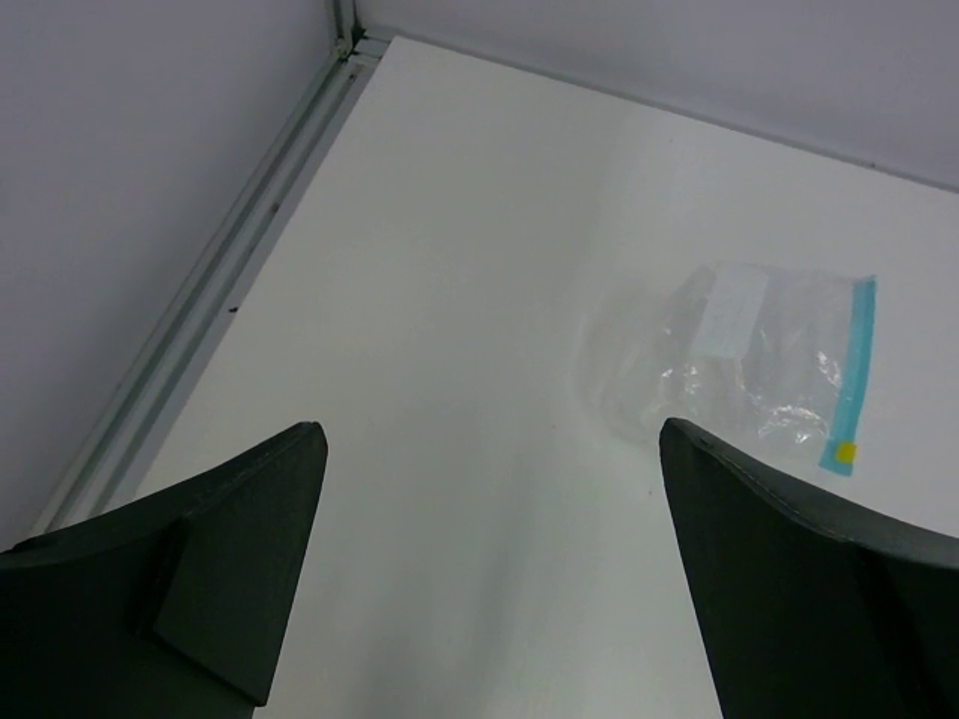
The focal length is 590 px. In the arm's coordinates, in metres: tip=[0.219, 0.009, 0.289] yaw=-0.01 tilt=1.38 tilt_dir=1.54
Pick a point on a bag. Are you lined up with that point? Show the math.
Bag: pixel (754, 352)
Spot straight below the gripper: (443, 590)
Offset right in the picture: about 0.259 m
Offset up in the picture: about 0.198 m
Picture right, in the arm's axes = (cos(yaw), sin(yaw)) = (cos(-0.01), sin(-0.01)) = (1.000, -0.010)
Picture up, in the arm's axes = (-sin(yaw), cos(yaw)) = (0.010, 1.000)
Move = offset right * picture right + offset up * picture up = 0.259 * (1.000, -0.010) + 0.198 * (0.010, 1.000) = (0.261, 0.195) m
New position = tip + move = (0.219, 0.009) + (0.261, 0.195) = (0.480, 0.204) m
Length of the move = sqrt(0.261^2 + 0.195^2) = 0.326 m
Lined up (within 0.02 m)? 0.326 >= 0.02, so no
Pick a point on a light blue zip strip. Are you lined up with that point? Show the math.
Light blue zip strip: pixel (850, 400)
Spot straight below the gripper: (443, 590)
Offset right in the picture: about 0.331 m
Offset up in the picture: about 0.153 m
Picture right, in the arm's axes = (cos(yaw), sin(yaw)) = (cos(-0.01), sin(-0.01)) = (1.000, -0.010)
Picture up, in the arm's axes = (-sin(yaw), cos(yaw)) = (0.010, 1.000)
Move = offset right * picture right + offset up * picture up = 0.331 * (1.000, -0.010) + 0.153 * (0.010, 1.000) = (0.333, 0.150) m
New position = tip + move = (0.219, 0.009) + (0.333, 0.150) = (0.552, 0.159) m
Length of the move = sqrt(0.333^2 + 0.150^2) = 0.365 m
Lined up (within 0.02 m)? 0.365 >= 0.02, so no
